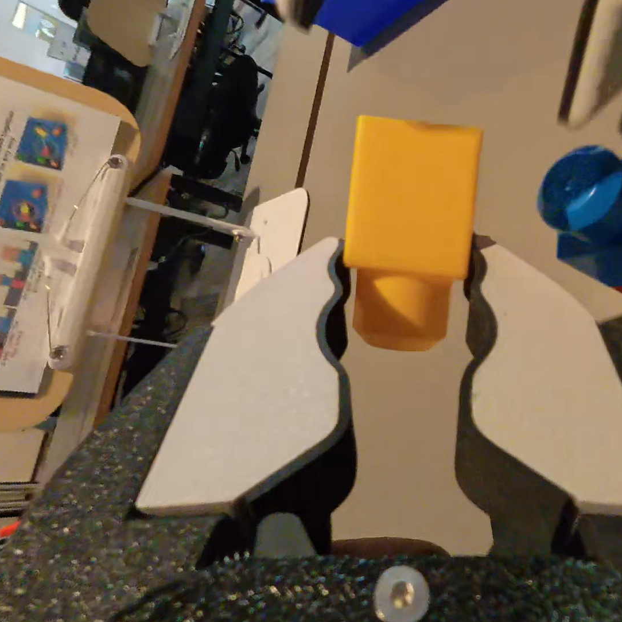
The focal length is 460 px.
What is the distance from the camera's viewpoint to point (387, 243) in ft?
0.364

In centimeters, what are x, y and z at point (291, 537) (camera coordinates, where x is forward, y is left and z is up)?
(6.2, 0.1, -2.8)

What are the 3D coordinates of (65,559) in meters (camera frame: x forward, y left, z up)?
(0.066, 0.028, -0.030)

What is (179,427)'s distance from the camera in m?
0.080

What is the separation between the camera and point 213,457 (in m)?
0.075

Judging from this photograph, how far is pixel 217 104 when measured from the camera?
7.298 ft

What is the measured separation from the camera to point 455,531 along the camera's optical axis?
0.800 feet

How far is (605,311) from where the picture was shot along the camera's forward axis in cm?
19.1

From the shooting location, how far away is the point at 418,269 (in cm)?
10.9

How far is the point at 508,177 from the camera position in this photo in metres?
0.259

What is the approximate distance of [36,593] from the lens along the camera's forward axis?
2.48 inches

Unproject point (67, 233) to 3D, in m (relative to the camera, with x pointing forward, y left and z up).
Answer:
(0.504, 0.225, 0.078)
